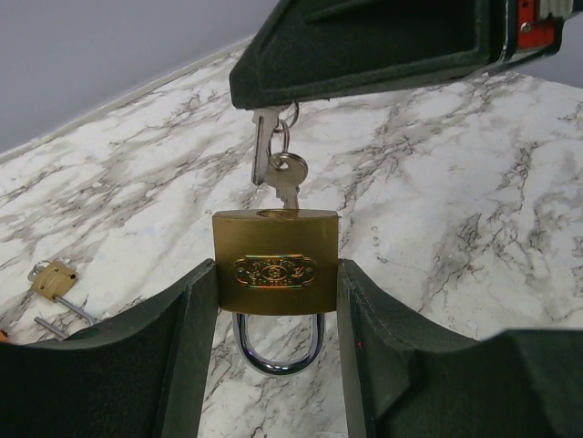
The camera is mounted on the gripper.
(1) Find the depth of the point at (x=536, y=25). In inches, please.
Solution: About 3.3 in.
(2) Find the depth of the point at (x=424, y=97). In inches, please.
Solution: About 19.0 in.
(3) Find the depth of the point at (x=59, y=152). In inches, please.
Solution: About 18.2 in.
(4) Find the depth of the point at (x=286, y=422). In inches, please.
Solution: About 9.1 in.
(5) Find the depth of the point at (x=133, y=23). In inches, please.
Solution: About 21.1 in.
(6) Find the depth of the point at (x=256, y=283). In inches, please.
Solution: About 5.3 in.
